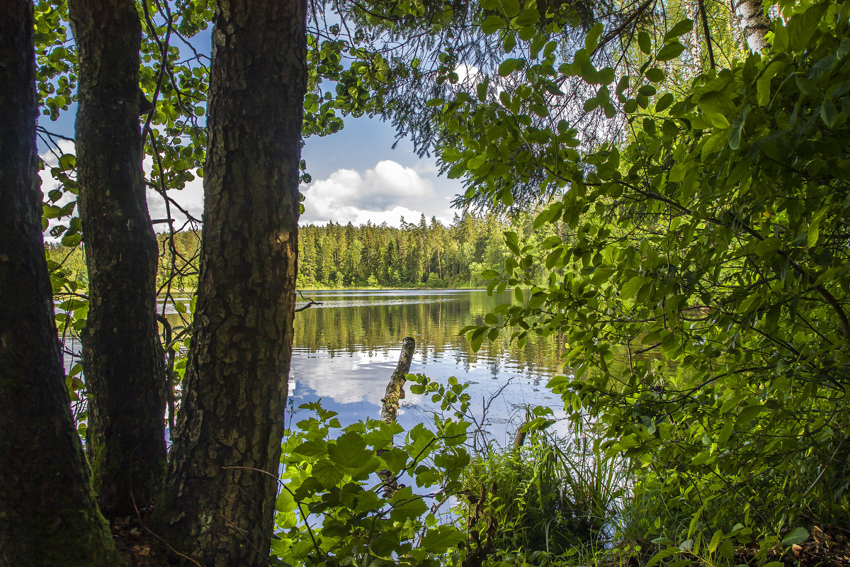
Prompt: For my lab report, what is the width of the submerged log seen at x=392, y=406?
Response: 0.13 metres

Prompt: Distance of the submerged log seen at x=392, y=406 from the lens?
Response: 3.71 metres

